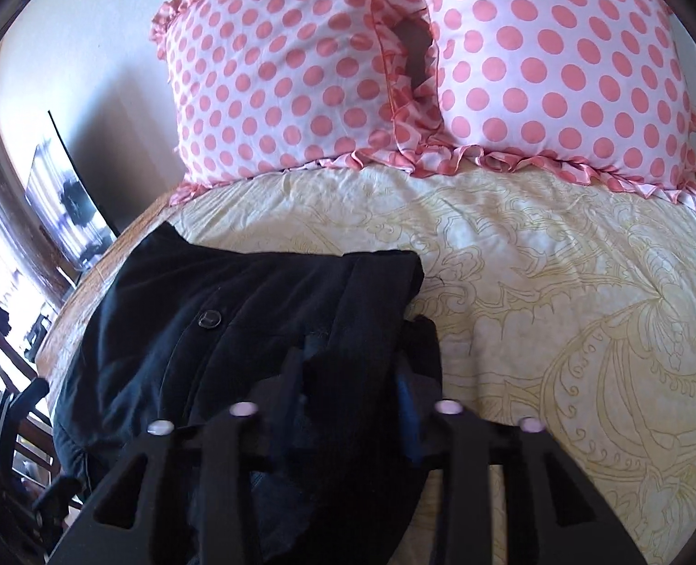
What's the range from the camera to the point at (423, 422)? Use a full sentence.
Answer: The point at (423, 422) is at a depth of 75 mm.
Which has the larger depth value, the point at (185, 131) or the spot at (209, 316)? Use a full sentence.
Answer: Of the point at (185, 131) and the spot at (209, 316), the more remote from the camera is the point at (185, 131).
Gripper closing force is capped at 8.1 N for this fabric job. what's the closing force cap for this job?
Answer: 8.1 N
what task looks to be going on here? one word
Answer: Folding
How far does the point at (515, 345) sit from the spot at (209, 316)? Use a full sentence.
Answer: The point at (515, 345) lies at a distance from the spot at (209, 316) of about 185 mm.
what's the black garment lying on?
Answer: The black garment is lying on a bed with a cream patterned cover.
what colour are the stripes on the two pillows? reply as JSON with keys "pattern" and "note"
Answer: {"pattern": "pink polka dots", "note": "the pillows have dots, not stripes"}
